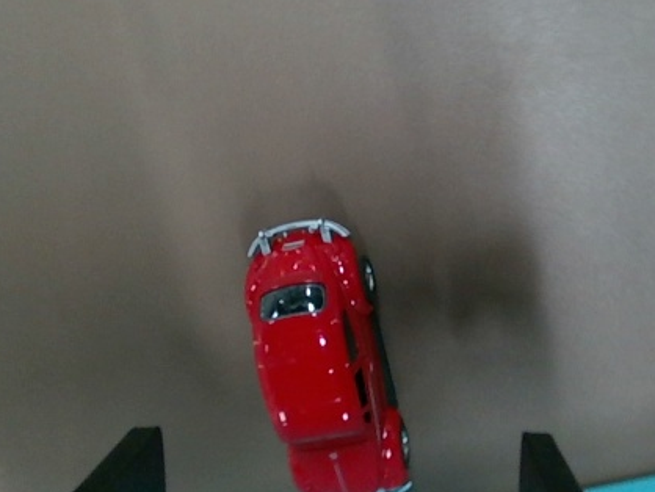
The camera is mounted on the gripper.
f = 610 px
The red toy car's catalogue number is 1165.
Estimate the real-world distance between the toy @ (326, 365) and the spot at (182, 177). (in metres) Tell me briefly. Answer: Straight line: 0.099 metres.
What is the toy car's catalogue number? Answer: The toy car's catalogue number is 1165.
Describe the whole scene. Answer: A shiny red toy car with silver bumpers rests on a plain grey-brown surface. Two dark gripper fingers show at the bottom edge, one on each side of the car. A bit of something light blue is visible in the bottom right corner.
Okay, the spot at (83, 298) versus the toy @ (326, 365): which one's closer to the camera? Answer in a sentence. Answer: That would be the toy @ (326, 365).
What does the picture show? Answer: The picture shows a red toy car on a plain grey-brown surface, with two dark gripper fingertips at the bottom edge.
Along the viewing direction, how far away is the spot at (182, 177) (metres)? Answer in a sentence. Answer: Its depth is about 0.247 metres.
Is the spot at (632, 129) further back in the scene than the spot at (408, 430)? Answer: no
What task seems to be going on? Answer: A gripper seems to be lining up to pick up a red toy car.
